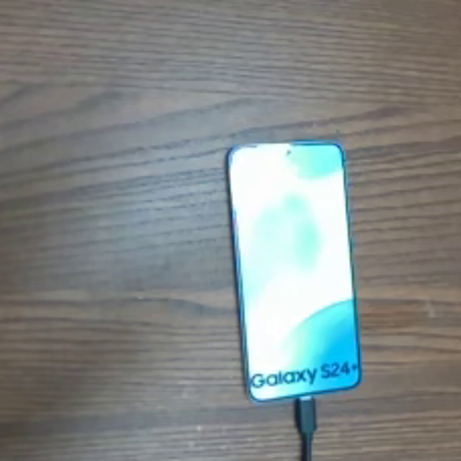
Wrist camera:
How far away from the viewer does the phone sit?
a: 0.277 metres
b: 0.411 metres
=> b
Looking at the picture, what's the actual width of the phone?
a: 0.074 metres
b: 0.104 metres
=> a
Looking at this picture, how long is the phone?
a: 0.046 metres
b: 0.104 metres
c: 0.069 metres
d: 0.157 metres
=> d
